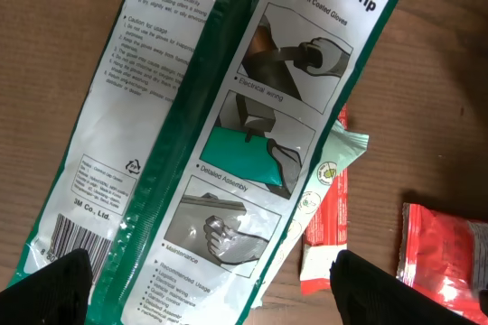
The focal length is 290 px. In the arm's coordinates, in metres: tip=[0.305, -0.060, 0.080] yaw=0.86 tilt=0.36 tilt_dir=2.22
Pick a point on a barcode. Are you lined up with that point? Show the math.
Barcode: at (71, 238)
Spot straight below the gripper: (198, 216)
Error right in the picture ≈ -0.071 m
Error up in the picture ≈ -0.017 m
Picture right, in the arm's axes = (cos(yaw), sin(yaw)) = (cos(0.86), sin(0.86)) = (0.652, 0.758)
Picture up, in the arm's axes = (-sin(yaw), cos(yaw)) = (-0.758, 0.652)
Move = error right * picture right + error up * picture up = -0.071 * (0.652, 0.758) + (-0.017) * (-0.758, 0.652) = (-0.033, -0.065) m
New position = tip + move = (0.305, -0.060) + (-0.033, -0.065) = (0.272, -0.125) m
Length of the move = sqrt((-0.033)^2 + (-0.065)^2) = 0.073 m
Lined up (within 0.02 m)? 0.073 >= 0.02, so no
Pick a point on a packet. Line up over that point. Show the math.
Packet: at (446, 265)
Spot straight below the gripper: (198, 216)
Error right in the picture ≈ 0.153 m
Error up in the picture ≈ -0.036 m
Picture right, in the arm's axes = (cos(yaw), sin(yaw)) = (cos(0.86), sin(0.86)) = (0.652, 0.758)
Picture up, in the arm's axes = (-sin(yaw), cos(yaw)) = (-0.758, 0.652)
Move = error right * picture right + error up * picture up = 0.153 * (0.652, 0.758) + (-0.036) * (-0.758, 0.652) = (0.127, 0.093) m
New position = tip + move = (0.305, -0.060) + (0.127, 0.093) = (0.432, 0.033) m
Length of the move = sqrt(0.127^2 + 0.093^2) = 0.157 m
Lined up to begin with (within 0.02 m)? 0.157 >= 0.02, so no
